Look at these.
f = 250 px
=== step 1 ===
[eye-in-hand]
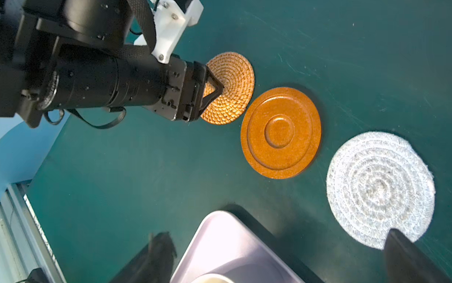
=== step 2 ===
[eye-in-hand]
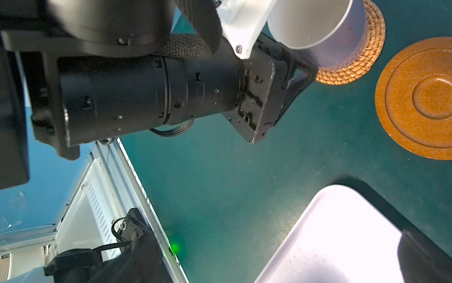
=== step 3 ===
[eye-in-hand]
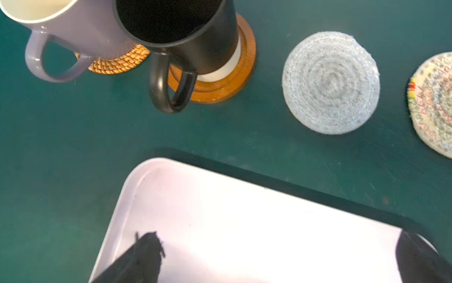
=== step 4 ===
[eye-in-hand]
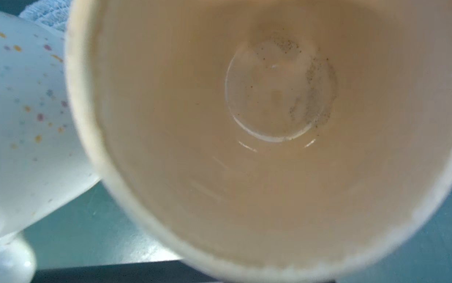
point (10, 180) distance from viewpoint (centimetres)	9.0
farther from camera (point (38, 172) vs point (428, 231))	point (428, 231)
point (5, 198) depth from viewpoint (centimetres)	9.2
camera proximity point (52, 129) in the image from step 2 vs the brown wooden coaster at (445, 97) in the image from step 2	point (52, 129) in the image from step 2
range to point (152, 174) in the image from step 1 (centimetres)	42.9
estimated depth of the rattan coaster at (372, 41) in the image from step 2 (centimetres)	24.1
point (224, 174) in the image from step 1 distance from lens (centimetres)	35.5
